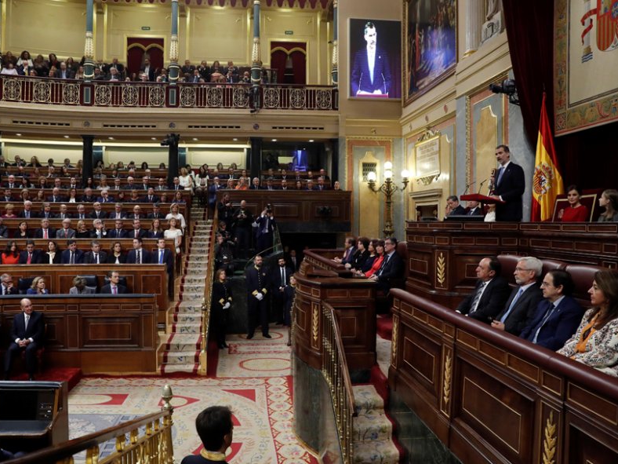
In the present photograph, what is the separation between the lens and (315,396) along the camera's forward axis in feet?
15.0

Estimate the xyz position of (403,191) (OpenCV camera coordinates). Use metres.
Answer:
(2.48, -1.05, 12.96)

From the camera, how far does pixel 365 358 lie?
4323 mm

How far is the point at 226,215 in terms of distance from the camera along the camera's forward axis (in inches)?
435

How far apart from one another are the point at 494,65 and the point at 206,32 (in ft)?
41.3

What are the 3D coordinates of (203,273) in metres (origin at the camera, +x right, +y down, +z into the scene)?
(-2.01, 0.79, 9.15)

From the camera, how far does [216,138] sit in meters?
14.3

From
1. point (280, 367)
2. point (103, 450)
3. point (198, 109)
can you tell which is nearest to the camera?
point (103, 450)

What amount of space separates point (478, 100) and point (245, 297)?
549 centimetres

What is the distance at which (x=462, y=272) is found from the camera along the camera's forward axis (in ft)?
14.9

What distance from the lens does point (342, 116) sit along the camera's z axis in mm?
13564

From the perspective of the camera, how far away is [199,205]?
40.4 feet

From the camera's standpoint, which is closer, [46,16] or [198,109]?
[198,109]

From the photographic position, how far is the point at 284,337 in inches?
353

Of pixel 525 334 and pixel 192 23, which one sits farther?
pixel 192 23

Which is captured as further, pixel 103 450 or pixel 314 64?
pixel 314 64

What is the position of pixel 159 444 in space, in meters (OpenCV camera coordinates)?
(-0.96, 1.36, 3.06)

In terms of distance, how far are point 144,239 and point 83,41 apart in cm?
1219

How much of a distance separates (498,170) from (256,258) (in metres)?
4.92

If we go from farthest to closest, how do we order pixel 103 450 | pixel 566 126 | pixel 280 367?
pixel 280 367 → pixel 566 126 → pixel 103 450

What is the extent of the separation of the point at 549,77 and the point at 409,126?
626 cm

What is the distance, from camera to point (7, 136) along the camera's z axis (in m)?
14.4

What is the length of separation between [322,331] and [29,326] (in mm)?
4004
